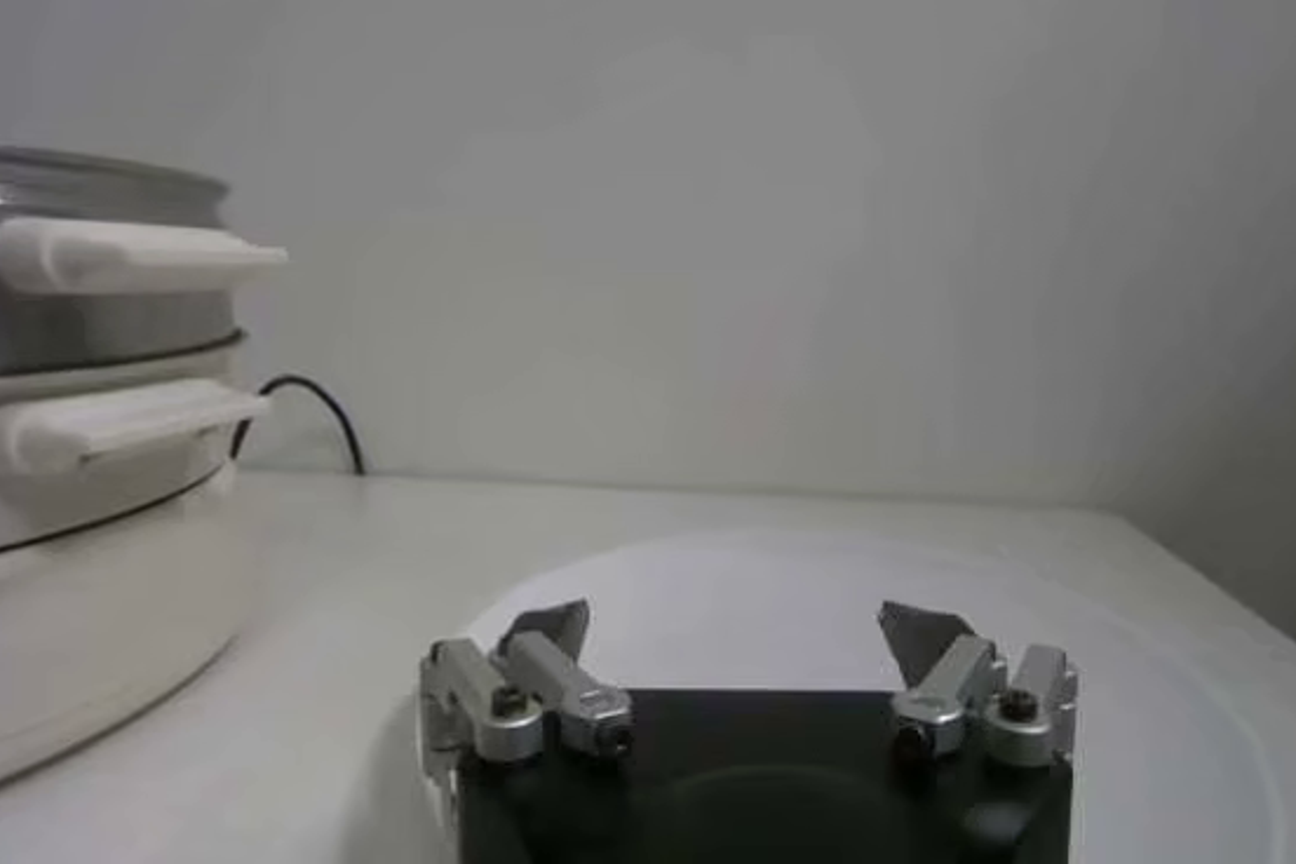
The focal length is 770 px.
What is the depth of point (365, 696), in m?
0.34
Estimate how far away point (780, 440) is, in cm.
63.8
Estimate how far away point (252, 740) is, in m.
0.31
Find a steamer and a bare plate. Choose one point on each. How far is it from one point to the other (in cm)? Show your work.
Steamer: at (59, 259), depth ≈ 24.9 cm
Bare plate: at (832, 576), depth ≈ 44.4 cm
Difference in the image plane ≈ 31.7 cm
Depth difference = 44.4 − 24.9 = 19.5 cm
Straight-line distance = √(difference in the image plane² + depth difference²) = √(31.7² + 19.5²) = 37.2 cm
